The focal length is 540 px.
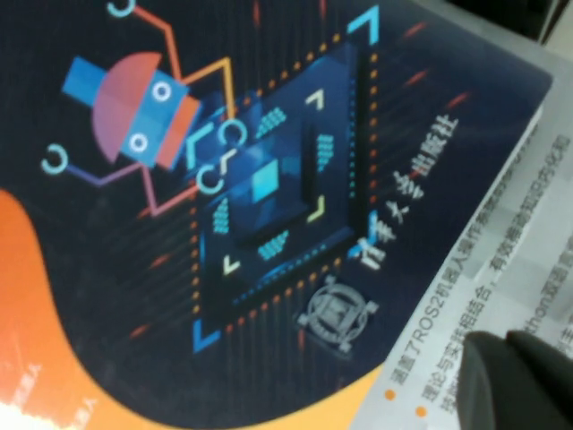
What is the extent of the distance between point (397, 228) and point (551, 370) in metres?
0.060

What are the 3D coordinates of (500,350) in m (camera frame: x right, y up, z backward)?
(0.042, -0.025, -0.103)

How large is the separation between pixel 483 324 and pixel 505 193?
37 millimetres

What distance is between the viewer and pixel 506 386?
90 mm

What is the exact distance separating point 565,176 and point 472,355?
0.067 metres

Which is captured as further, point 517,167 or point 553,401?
point 517,167

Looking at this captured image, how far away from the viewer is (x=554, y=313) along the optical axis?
148mm

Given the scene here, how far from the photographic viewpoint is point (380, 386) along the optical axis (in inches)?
6.28

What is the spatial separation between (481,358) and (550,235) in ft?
0.209

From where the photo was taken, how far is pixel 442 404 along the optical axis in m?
0.155

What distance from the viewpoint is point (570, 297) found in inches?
5.78

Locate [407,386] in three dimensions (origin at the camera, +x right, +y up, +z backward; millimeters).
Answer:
(38, -48, -158)

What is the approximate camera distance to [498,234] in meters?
0.152

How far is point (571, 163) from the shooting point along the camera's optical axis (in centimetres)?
14.7

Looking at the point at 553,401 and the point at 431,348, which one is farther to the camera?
the point at 431,348

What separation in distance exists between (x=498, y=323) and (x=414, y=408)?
34 millimetres

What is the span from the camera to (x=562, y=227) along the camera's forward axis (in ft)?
0.485

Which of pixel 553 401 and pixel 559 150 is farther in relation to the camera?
pixel 559 150

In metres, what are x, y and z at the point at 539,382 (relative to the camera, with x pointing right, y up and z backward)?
(0.044, -0.027, -0.092)

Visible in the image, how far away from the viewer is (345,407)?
0.161 meters
